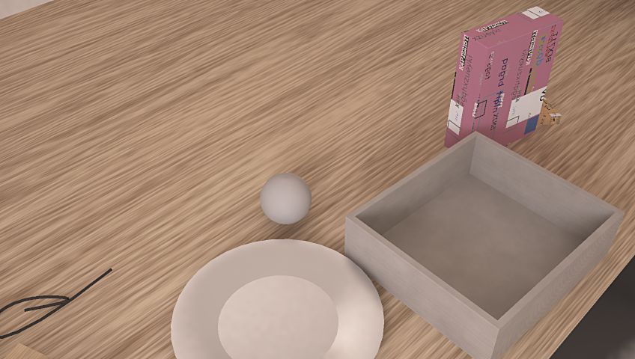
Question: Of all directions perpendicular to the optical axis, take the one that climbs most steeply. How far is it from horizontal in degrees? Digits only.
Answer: 49

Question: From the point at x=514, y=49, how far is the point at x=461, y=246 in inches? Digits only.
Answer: 10.5

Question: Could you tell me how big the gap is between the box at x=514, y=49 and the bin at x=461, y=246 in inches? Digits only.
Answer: 0.5

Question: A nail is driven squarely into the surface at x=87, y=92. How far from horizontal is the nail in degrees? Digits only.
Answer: 90

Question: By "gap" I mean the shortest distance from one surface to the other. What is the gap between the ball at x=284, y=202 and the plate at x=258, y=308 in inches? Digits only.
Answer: 0.9

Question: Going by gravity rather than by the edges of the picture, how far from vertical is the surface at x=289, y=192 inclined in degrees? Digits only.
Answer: 55

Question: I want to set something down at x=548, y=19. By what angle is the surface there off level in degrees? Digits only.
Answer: 0

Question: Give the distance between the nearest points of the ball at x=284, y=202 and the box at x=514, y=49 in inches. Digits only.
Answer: 9.5

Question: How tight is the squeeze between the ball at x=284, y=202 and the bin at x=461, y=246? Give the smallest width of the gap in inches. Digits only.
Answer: 2.7

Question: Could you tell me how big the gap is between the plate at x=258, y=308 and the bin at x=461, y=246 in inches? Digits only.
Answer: 0.3

